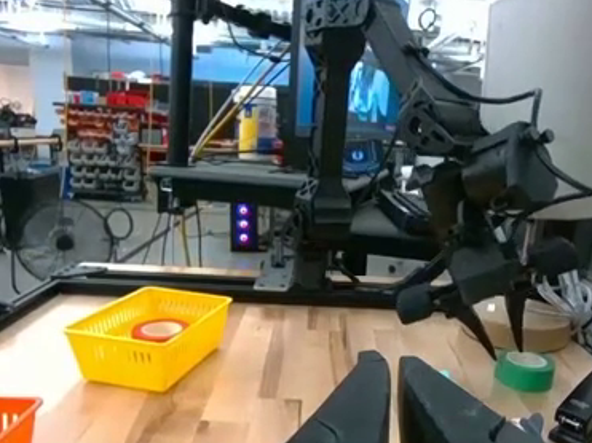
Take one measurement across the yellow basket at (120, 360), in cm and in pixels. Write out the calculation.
True span ≈ 14.3 cm
Opposite edges: (67, 327), (216, 347)
Span in the image = √((216 - 67)² + (347 - 327)²) = 150 px
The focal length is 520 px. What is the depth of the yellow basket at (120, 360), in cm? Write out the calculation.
Depth = focal length × true span / span in the image = 520 × 14.3 / 150 = 49.6 cm
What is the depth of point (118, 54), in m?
3.650
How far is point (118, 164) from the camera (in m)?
3.565
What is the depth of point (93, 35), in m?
3.610
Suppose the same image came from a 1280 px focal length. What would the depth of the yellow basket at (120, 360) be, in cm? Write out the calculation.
Depth = focal length × true span / span in the image = 1280 × 14.3 / 150 = 122.0 cm
